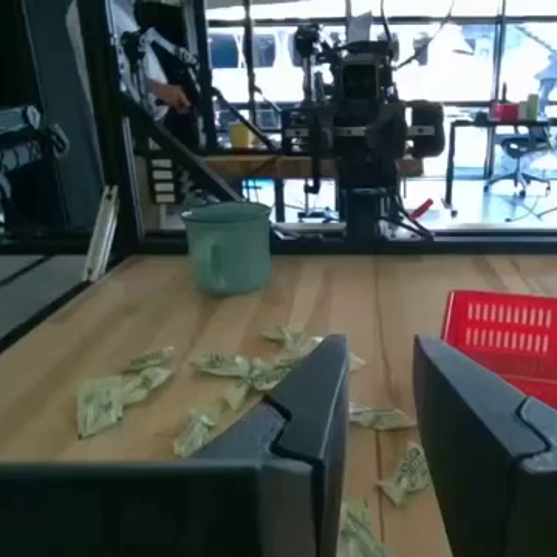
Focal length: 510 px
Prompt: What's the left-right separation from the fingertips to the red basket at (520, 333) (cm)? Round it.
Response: 15 cm to the right

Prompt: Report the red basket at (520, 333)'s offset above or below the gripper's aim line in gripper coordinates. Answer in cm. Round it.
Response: 16 cm down

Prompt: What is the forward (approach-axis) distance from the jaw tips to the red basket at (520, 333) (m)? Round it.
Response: 0.33 m

